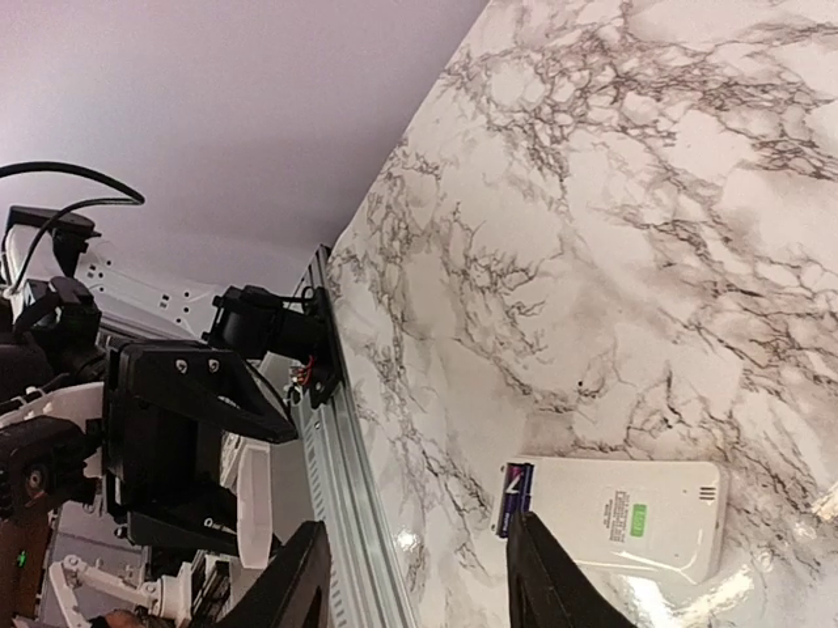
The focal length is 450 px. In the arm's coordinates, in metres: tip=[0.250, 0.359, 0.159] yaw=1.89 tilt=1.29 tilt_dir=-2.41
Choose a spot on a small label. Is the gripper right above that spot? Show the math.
Small label: pixel (638, 513)
Spot straight below the gripper: (663, 532)
Gap right in the picture: about -0.011 m
Gap up in the picture: about 0.011 m
Picture right, in the arm's axes = (cos(yaw), sin(yaw)) = (cos(1.89), sin(1.89)) = (-0.314, 0.949)
Picture up, in the arm's axes = (-sin(yaw), cos(yaw)) = (-0.949, -0.314)
Move = gap right * picture right + gap up * picture up = -0.011 * (-0.314, 0.949) + 0.011 * (-0.949, -0.314) = (-0.007, -0.014) m
Target = tip + move = (0.250, 0.359) + (-0.007, -0.014) = (0.243, 0.345) m
Length of the move = sqrt((-0.007)^2 + (-0.014)^2) = 0.016 m
Lined up (within 0.02 m)? 0.016 < 0.02, so yes
